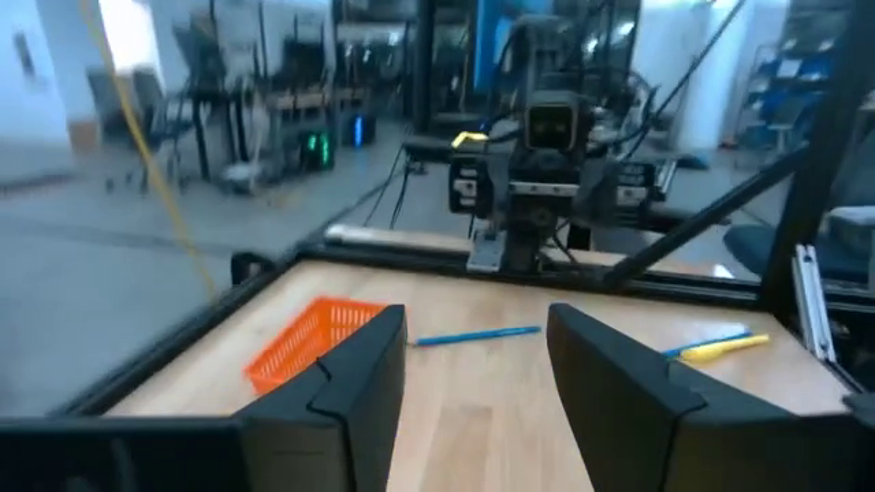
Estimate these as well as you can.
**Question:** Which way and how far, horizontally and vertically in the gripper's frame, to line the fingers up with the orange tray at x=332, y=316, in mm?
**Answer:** left by 136 millimeters / down by 191 millimeters

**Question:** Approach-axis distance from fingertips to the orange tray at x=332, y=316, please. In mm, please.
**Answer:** 355 millimeters

